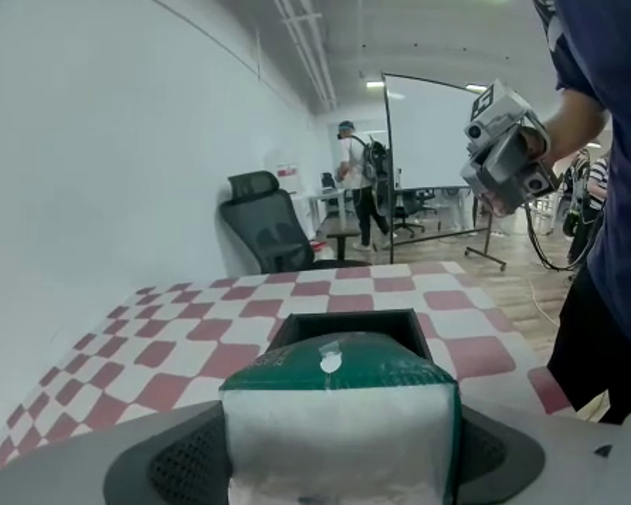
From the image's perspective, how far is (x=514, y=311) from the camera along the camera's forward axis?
1215mm

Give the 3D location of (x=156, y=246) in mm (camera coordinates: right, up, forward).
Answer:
(-629, 46, 766)

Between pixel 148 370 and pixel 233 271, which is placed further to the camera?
pixel 233 271

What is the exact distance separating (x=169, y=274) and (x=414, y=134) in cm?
175.3

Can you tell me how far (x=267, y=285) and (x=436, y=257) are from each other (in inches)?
93.10

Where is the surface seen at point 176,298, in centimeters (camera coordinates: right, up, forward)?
(-38.0, -11.2, 52.6)

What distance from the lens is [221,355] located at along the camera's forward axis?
29.3 centimetres

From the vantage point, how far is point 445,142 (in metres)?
1.454

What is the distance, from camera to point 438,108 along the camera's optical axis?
4.563 ft

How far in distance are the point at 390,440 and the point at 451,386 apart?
0.031m

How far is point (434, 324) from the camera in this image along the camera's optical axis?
11.10 inches

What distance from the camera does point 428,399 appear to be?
0.194 ft

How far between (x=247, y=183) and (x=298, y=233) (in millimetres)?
459

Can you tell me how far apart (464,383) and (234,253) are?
4.395ft

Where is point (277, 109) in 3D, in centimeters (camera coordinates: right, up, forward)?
(-46.8, 170.2, 239.8)

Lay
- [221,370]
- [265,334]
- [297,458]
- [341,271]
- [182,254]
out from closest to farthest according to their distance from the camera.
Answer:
[297,458], [221,370], [265,334], [341,271], [182,254]

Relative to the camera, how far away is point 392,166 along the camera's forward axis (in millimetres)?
1483

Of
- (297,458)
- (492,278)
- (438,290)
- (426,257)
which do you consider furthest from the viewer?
(426,257)

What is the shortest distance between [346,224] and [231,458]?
3.891 m

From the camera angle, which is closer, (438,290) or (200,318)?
(438,290)

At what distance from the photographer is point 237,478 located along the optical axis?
62 millimetres

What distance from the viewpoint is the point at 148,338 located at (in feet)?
1.206

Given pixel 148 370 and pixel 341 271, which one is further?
pixel 341 271
